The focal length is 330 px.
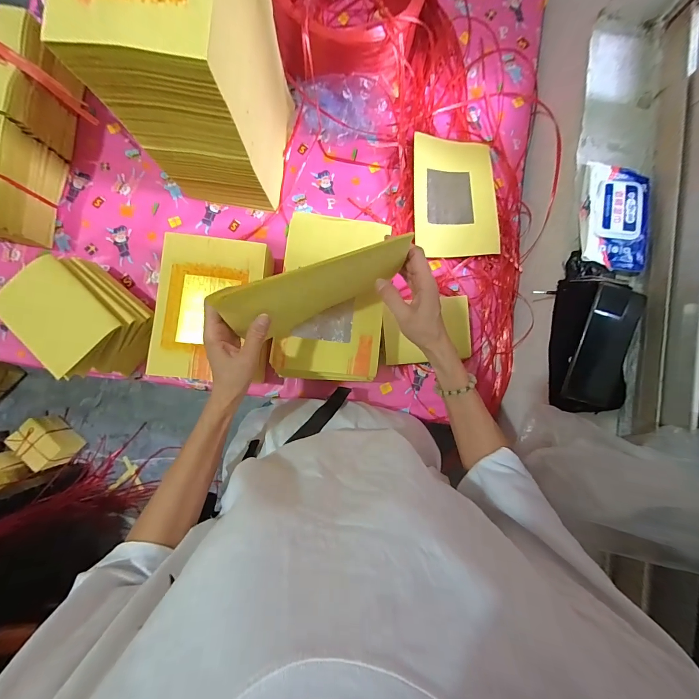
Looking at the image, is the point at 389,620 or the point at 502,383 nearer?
the point at 389,620

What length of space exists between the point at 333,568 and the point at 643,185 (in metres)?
0.664

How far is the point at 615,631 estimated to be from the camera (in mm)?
215

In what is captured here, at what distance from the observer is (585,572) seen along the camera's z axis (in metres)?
0.262

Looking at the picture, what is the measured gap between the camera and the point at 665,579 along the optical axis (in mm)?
413

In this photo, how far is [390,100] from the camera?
0.622m

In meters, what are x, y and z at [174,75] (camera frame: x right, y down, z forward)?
(-0.183, -0.286, 0.344)

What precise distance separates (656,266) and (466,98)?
475mm

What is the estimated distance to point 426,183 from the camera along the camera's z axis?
62.2 centimetres

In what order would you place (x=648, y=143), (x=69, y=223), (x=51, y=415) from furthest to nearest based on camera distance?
1. (x=51, y=415)
2. (x=69, y=223)
3. (x=648, y=143)

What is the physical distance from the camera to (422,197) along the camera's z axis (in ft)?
2.038

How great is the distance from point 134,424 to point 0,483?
40.1cm

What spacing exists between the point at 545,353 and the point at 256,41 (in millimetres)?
599

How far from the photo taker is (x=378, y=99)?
2.026 ft

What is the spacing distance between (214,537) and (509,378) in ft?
1.816

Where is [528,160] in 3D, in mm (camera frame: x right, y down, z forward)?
(375, -396, 691)

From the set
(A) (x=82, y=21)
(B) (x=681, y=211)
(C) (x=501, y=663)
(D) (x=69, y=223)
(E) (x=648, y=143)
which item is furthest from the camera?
(D) (x=69, y=223)

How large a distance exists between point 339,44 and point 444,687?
77.7cm

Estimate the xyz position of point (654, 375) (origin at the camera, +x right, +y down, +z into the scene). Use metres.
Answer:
(0.418, 0.035, 0.450)

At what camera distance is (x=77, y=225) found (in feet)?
1.981

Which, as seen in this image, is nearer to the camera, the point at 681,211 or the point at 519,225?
the point at 681,211

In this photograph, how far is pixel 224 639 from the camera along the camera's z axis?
170 millimetres

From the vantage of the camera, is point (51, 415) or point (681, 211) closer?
point (681, 211)
